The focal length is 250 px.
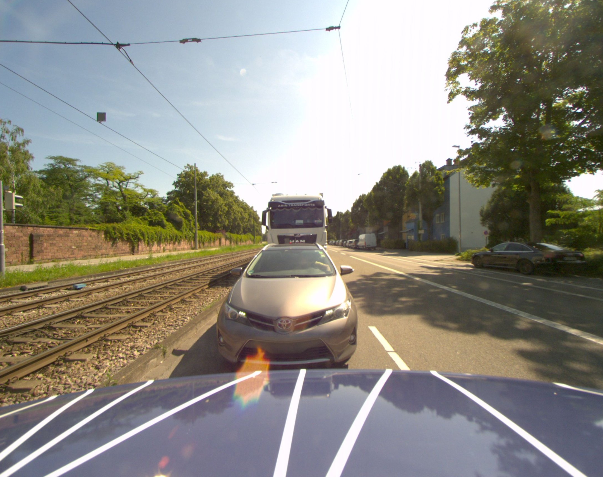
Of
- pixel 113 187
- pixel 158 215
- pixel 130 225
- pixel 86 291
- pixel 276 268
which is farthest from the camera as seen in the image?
pixel 113 187

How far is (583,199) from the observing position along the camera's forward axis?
1564 centimetres

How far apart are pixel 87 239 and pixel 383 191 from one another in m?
37.3

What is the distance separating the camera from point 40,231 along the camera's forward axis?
46.3ft

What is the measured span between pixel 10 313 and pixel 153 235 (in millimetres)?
19011

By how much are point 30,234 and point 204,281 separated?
10.9 metres

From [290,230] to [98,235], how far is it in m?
15.9

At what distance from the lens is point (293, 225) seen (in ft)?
33.7

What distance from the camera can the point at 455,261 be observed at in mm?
18668

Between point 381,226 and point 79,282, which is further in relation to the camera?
point 381,226

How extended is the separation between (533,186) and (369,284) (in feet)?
42.3

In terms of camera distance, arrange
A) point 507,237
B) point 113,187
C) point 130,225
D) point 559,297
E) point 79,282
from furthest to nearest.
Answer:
1. point 113,187
2. point 130,225
3. point 507,237
4. point 79,282
5. point 559,297

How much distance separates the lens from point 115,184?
39564 mm

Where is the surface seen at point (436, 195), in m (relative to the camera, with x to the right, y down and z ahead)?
(15.51, -4.94, 29.10)

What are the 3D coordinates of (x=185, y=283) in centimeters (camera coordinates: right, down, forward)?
(-456, 178, 1002)

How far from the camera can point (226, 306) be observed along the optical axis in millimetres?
3237

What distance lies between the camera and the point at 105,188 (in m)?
38.9

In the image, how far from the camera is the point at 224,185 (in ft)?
206

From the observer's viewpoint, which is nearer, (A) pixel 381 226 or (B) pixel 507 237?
(B) pixel 507 237

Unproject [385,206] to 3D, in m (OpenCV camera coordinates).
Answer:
(13.28, -4.95, 39.98)

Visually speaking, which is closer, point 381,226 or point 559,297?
point 559,297

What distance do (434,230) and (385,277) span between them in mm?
28399

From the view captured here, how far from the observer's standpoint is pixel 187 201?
180ft
